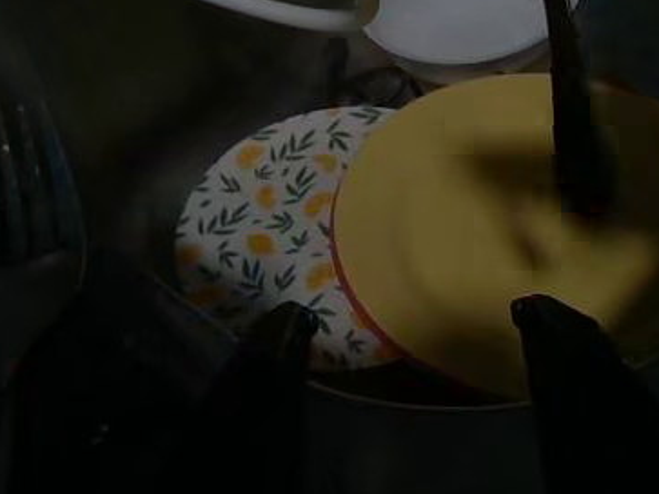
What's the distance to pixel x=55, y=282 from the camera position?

6.7 inches.

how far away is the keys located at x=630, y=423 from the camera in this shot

No keys visible.

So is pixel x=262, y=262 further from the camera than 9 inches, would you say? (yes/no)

Yes.

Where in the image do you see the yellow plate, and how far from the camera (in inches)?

x=558, y=227, 14.2 inches

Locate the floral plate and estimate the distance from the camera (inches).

x=258, y=211, 16.5 inches

